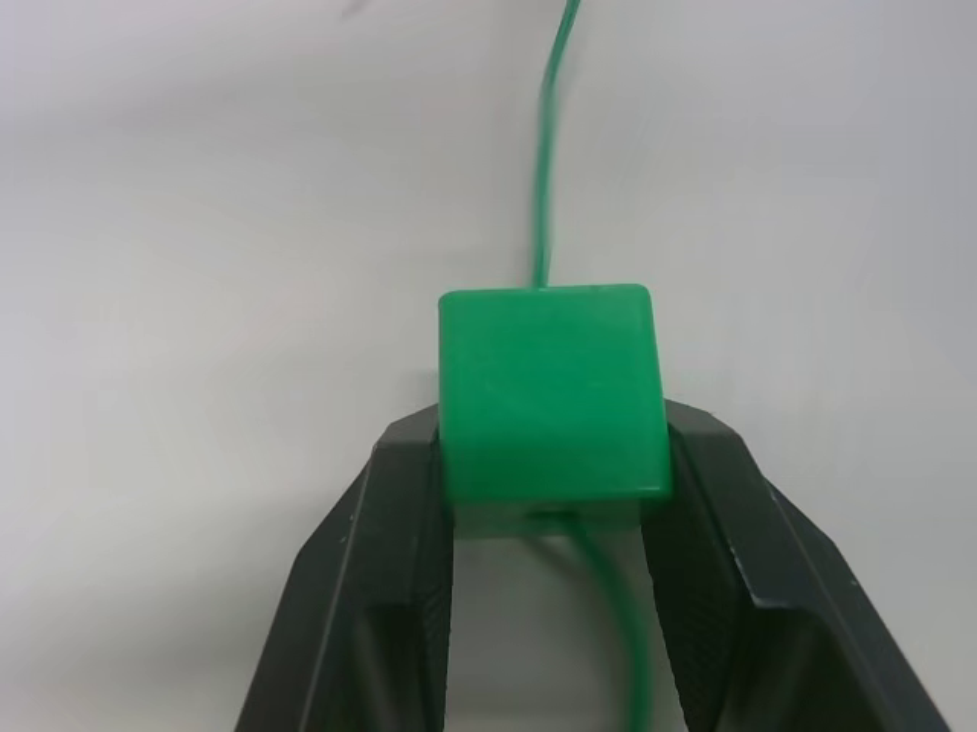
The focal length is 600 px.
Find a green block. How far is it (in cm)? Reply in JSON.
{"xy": [554, 430], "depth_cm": 7.3}
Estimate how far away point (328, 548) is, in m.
0.06
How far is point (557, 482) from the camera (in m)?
0.07
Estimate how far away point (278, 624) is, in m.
0.06
